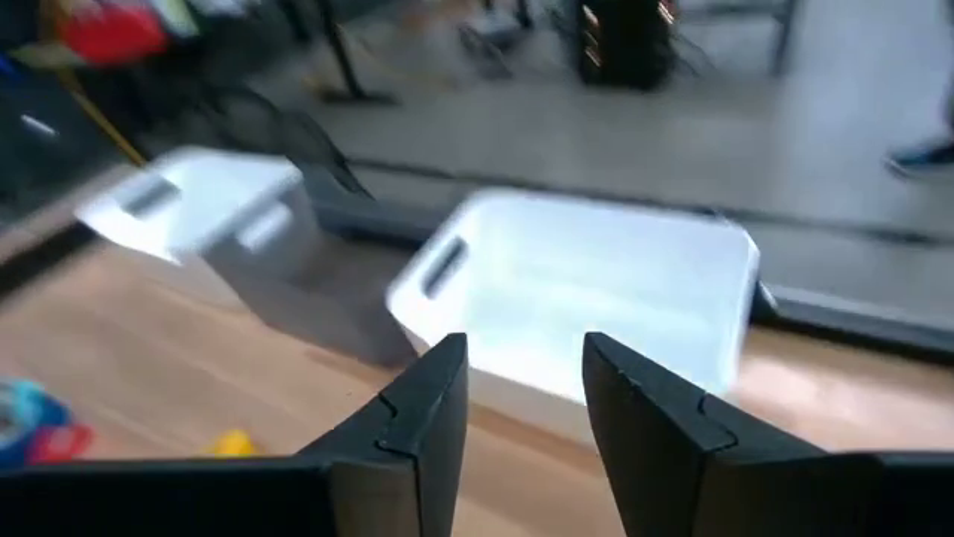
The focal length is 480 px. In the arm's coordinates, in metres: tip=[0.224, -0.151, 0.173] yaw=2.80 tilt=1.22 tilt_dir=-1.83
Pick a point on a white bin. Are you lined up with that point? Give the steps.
White bin: at (596, 299)
Going straight down, the gripper lands: below the image
Offset right in the image ≈ 0.031 m
Offset up in the image ≈ 0.196 m
Image right, in the arm's axes = (cos(yaw), sin(yaw)) = (cos(2.80), sin(2.80)) = (-0.942, 0.335)
Image up, in the arm's axes = (-sin(yaw), cos(yaw)) = (-0.335, -0.942)
Move = offset right × image right + offset up × image up = 0.031 × (-0.942, 0.335) + 0.196 × (-0.335, -0.942) = (-0.095, -0.174) m
Target = tip + move = (0.224, -0.151) + (-0.095, -0.174) = (0.129, -0.325) m
Distance to move = √((-0.095)² + (-0.174)²) = 0.198 m
Lined up (within 0.02 m)? 0.198 ≥ 0.02, so no
